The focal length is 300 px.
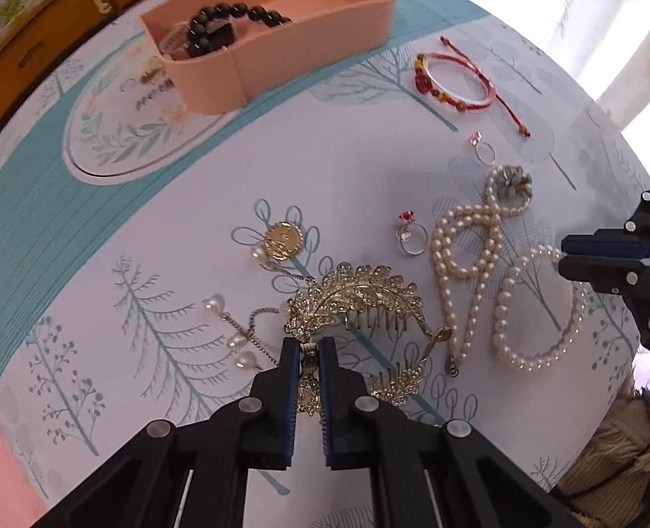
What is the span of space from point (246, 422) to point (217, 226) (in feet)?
0.364

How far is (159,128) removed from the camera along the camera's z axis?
0.555ft

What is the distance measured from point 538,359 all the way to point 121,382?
0.785 ft

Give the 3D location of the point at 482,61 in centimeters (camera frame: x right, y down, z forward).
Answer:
(13.5, -16.9, 18.3)

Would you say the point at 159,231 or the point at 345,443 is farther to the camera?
the point at 159,231

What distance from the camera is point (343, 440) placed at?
6.6 centimetres

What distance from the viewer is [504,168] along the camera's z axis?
0.500 feet

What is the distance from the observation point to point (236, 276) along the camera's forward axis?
0.146 m

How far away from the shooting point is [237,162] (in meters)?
0.160

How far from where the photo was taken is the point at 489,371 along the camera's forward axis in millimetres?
133

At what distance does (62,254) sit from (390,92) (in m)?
0.253

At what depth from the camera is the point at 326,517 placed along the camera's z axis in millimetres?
117

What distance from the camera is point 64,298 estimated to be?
14.4cm

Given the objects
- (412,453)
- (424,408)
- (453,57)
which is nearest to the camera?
(412,453)

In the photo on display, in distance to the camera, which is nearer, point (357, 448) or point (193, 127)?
point (357, 448)

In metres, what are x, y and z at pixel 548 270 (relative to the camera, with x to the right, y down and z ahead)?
(0.136, 0.004, 0.144)

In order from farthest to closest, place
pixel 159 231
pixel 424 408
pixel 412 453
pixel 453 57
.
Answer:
1. pixel 453 57
2. pixel 159 231
3. pixel 424 408
4. pixel 412 453

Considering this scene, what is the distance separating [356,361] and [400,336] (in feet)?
0.080

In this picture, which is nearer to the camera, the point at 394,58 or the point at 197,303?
the point at 197,303

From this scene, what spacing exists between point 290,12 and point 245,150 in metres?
0.161

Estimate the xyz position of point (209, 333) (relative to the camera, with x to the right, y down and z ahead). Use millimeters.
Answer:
(-57, 35, 140)

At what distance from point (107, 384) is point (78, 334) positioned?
0.128 feet

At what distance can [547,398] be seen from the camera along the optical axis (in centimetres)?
12.8
